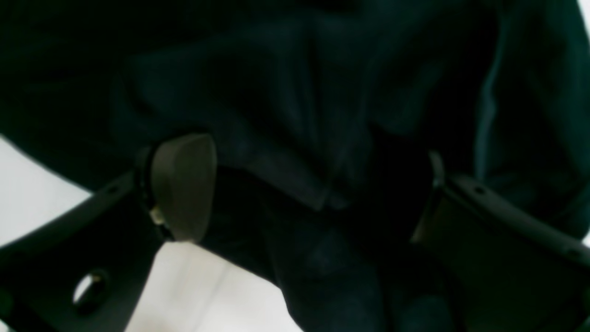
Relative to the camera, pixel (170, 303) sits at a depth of nineteen centimetres.
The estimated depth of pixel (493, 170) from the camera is ten centimetres.
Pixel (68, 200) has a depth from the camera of twenty-one centimetres.
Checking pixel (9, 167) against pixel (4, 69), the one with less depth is pixel (4, 69).
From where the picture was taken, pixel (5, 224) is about twenty-six centimetres away.
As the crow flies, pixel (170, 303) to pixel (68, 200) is twelve centimetres.
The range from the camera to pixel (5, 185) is twenty-five centimetres.
